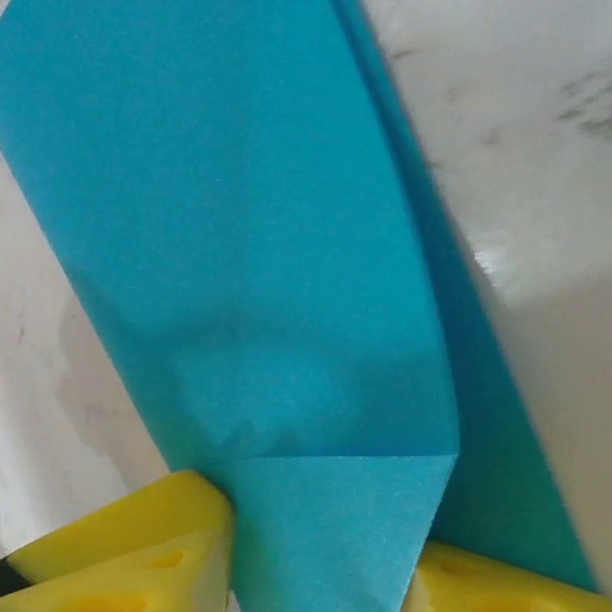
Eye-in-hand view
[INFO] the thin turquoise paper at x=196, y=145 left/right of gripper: Left
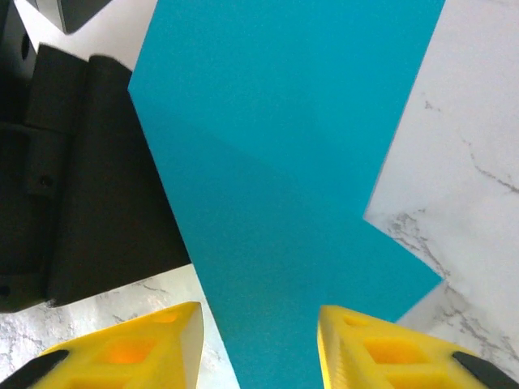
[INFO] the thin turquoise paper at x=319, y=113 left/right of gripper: Right
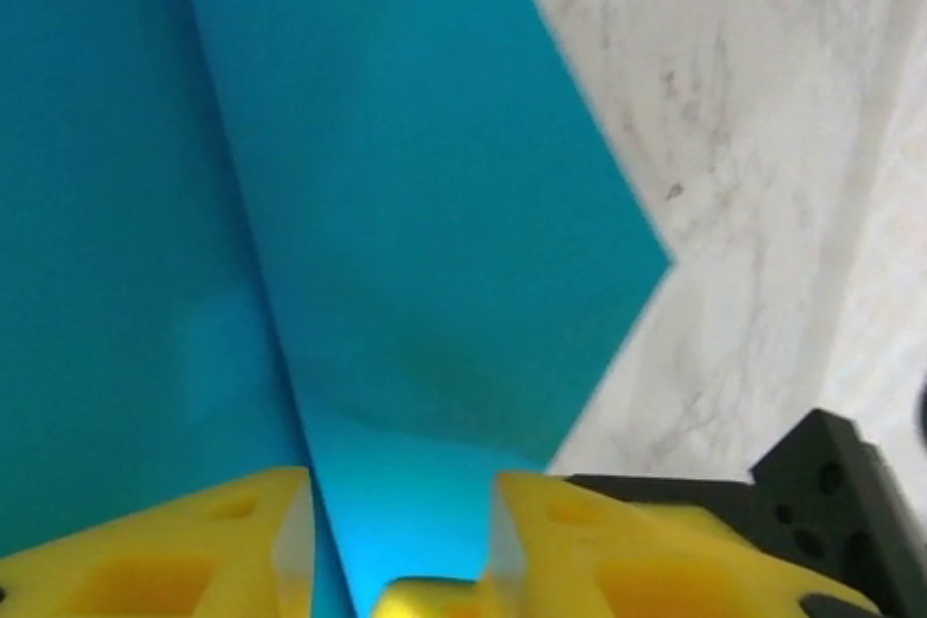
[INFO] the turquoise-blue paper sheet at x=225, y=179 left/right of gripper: Left
